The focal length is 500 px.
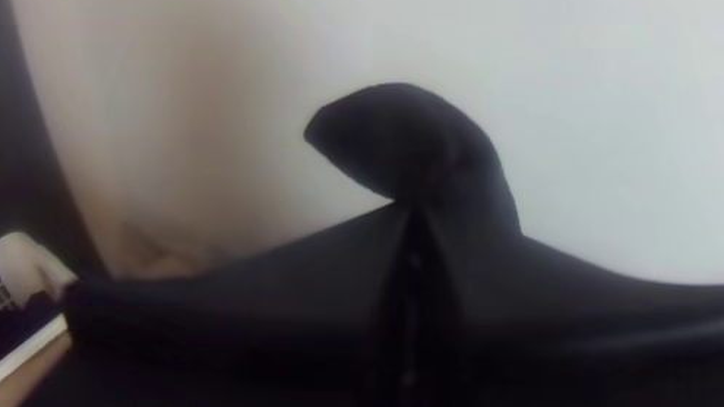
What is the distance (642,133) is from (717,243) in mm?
154

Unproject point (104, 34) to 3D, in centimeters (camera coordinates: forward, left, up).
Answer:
(85.1, 51.3, 29.6)

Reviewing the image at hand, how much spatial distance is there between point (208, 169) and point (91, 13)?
1.347 feet

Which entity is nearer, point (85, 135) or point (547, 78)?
point (547, 78)

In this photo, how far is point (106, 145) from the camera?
1.096 m

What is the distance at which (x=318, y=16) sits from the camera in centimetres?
54.1

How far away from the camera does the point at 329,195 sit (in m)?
0.688

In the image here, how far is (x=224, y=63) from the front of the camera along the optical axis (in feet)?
2.210

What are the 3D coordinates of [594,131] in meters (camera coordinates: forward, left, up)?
(0.437, -0.219, 0.062)

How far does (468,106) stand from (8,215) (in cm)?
154.3

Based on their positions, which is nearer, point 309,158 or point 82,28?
point 309,158

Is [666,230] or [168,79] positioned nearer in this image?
[666,230]

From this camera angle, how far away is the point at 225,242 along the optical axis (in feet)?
3.092

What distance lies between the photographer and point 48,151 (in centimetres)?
144.8

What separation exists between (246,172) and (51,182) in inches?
44.25

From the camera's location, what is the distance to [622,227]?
0.477 m

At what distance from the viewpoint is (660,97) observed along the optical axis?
0.383 metres

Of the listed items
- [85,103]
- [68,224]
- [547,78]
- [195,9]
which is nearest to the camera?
[547,78]

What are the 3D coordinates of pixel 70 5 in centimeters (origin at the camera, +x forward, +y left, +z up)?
(89.8, 64.7, 38.0)

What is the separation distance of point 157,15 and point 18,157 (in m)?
1.023

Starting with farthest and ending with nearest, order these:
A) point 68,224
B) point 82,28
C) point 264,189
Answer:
point 68,224
point 82,28
point 264,189

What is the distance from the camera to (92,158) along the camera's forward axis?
1210 millimetres

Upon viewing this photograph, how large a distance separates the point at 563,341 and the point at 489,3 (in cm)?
44.2
